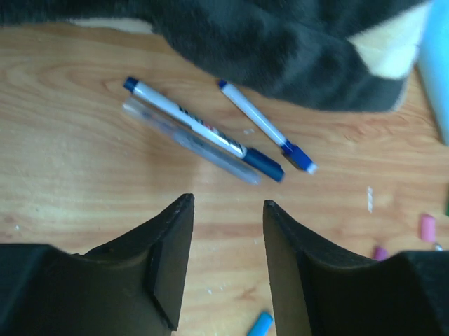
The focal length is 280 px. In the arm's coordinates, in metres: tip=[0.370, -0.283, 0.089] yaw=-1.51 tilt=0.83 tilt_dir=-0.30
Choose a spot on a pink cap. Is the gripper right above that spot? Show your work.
Pink cap: pixel (428, 220)
Where the gripper would land: (195, 183)
Offset right in the image ~ 0.270 m
Offset up in the image ~ -0.052 m
Image right, in the arm's axes = (cos(yaw), sin(yaw)) = (cos(-1.51), sin(-1.51)) = (0.061, -0.998)
Image up, in the arm's axes = (-sin(yaw), cos(yaw)) = (0.998, 0.061)
Move = offset right * image right + offset up * image up = 0.270 * (0.061, -0.998) + (-0.052) * (0.998, 0.061) = (-0.035, -0.273) m
New position = tip + move = (0.370, -0.283) + (-0.035, -0.273) = (0.335, -0.556) m
Length of the move = sqrt((-0.035)**2 + (-0.273)**2) = 0.275 m
Lined up (within 0.02 m)? 0.275 >= 0.02, so no
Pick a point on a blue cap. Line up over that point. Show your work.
Blue cap: pixel (256, 159)
Where the gripper would land: (195, 183)
Offset right in the image ~ 0.046 m
Offset up in the image ~ 0.020 m
Image right, in the arm's axes = (cos(yaw), sin(yaw)) = (cos(-1.51), sin(-1.51)) = (0.061, -0.998)
Image up, in the arm's axes = (-sin(yaw), cos(yaw)) = (0.998, 0.061)
Move = offset right * image right + offset up * image up = 0.046 * (0.061, -0.998) + 0.020 * (0.998, 0.061) = (0.023, -0.045) m
New position = tip + move = (0.370, -0.283) + (0.023, -0.045) = (0.393, -0.328) m
Length of the move = sqrt(0.023**2 + (-0.045)**2) = 0.051 m
Lined up before the move (within 0.02 m)? 0.051 >= 0.02, so no
